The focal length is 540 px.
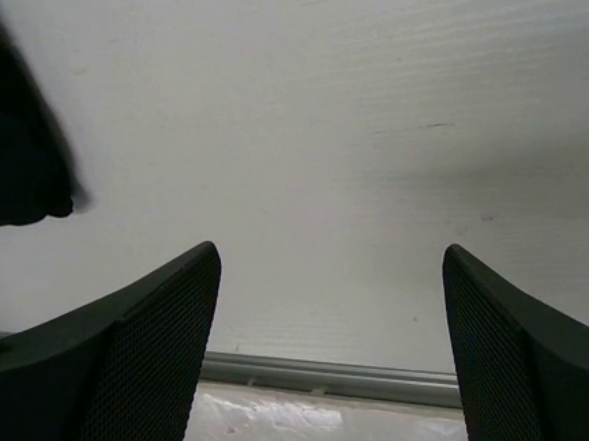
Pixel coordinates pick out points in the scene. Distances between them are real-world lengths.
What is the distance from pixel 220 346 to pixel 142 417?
297mm

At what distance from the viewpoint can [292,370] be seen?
0.374 metres

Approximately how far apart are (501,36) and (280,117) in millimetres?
113

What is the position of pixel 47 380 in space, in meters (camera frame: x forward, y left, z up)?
(0.071, 0.031, -0.020)

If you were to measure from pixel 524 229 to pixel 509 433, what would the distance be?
0.578 feet

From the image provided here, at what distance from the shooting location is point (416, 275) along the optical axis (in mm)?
284

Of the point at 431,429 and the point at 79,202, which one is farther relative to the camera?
the point at 79,202

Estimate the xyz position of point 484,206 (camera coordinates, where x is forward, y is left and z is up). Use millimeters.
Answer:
(245, -90, 7)

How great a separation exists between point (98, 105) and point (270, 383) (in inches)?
8.65

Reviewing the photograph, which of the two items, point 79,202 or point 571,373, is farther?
point 79,202

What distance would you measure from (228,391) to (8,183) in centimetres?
20.8

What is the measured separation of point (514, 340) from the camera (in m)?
0.082

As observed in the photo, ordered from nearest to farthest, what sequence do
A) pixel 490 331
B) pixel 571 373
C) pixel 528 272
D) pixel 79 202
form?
pixel 571 373 → pixel 490 331 → pixel 528 272 → pixel 79 202

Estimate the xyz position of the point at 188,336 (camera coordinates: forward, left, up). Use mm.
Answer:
(127, 24, -27)

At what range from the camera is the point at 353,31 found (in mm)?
228

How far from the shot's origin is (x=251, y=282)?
341mm

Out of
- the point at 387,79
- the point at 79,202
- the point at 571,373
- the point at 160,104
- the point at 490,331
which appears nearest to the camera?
the point at 571,373

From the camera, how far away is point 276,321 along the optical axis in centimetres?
35.2

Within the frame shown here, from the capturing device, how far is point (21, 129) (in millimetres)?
332

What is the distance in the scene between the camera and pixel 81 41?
0.295 meters

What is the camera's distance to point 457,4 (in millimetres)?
203

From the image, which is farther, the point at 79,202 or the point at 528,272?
the point at 79,202

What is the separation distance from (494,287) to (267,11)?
0.181 m
